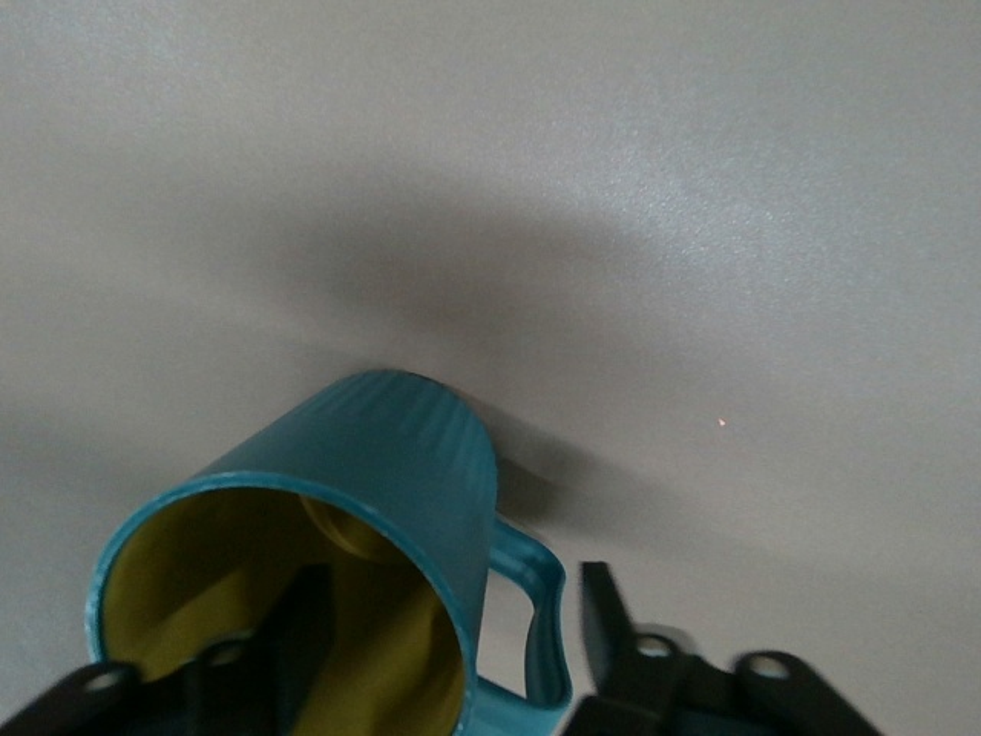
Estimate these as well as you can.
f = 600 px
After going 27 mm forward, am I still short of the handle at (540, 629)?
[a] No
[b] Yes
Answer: a
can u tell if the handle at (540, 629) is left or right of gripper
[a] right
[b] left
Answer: a
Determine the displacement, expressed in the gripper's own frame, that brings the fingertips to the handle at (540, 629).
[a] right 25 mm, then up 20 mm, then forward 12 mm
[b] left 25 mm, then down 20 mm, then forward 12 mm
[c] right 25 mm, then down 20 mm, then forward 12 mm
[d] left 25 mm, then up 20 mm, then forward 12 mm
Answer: c
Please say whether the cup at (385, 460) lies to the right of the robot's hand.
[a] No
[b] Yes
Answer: a
